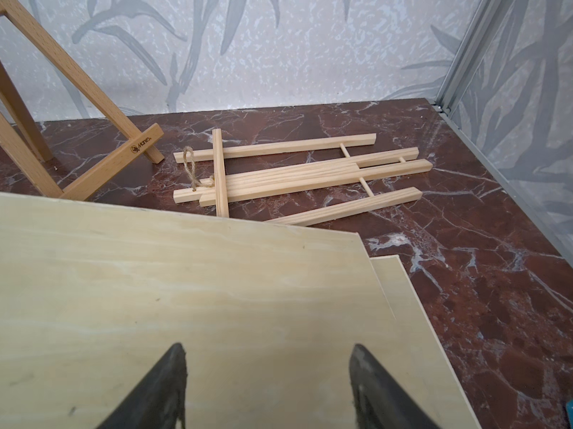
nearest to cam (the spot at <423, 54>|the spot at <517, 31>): The spot at <517, 31>.
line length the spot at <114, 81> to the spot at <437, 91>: 0.701 m.
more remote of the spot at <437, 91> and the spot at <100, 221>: The spot at <437, 91>.
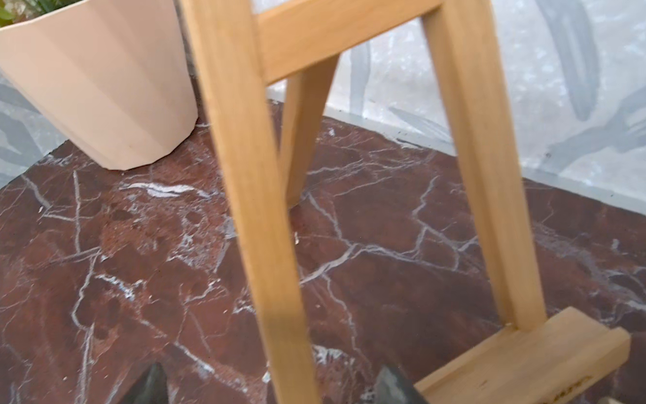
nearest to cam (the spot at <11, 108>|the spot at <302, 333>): The spot at <302, 333>.
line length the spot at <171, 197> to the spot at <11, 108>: 0.314 m.
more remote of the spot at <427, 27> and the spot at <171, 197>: The spot at <171, 197>.
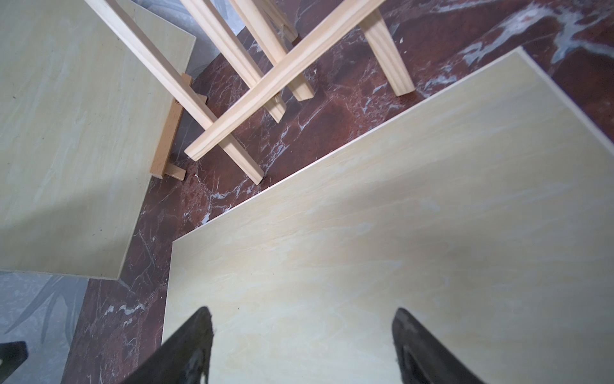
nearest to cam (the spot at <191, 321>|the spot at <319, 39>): The spot at <191, 321>.
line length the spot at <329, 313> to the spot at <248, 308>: 0.095 m.
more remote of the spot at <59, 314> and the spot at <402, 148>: The spot at <59, 314>.
